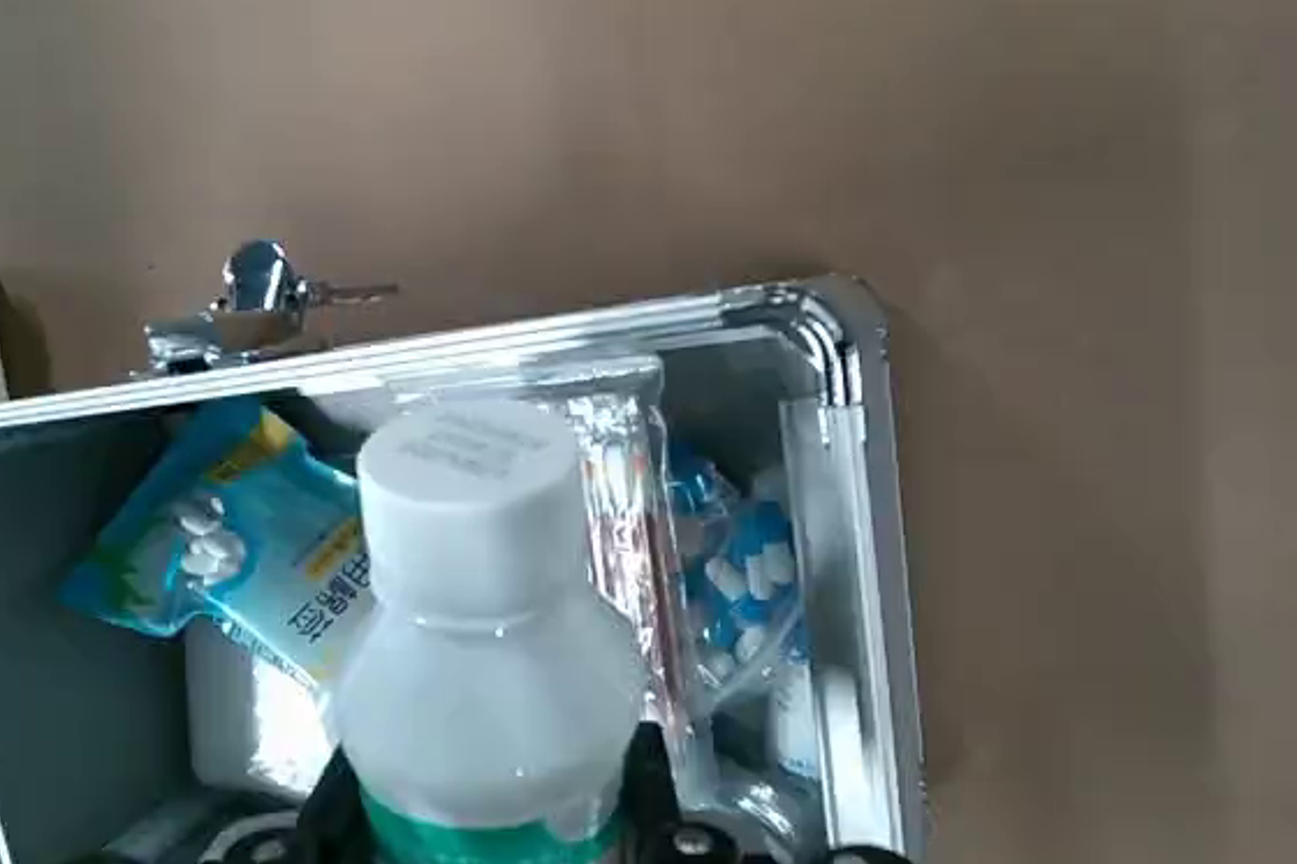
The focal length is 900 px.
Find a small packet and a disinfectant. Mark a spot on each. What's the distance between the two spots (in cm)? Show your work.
Small packet: at (239, 533), depth ≈ 27.4 cm
Disinfectant: at (492, 684), depth ≈ 11.1 cm
Difference in the image plane ≈ 8.9 cm
Depth difference = 27.4 − 11.1 = 16.3 cm
Straight-line distance = √(difference in the image plane² + depth difference²) = √(8.9² + 16.3²) = 18.6 cm
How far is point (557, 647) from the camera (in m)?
0.114
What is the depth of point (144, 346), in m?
0.338
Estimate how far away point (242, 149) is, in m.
0.304
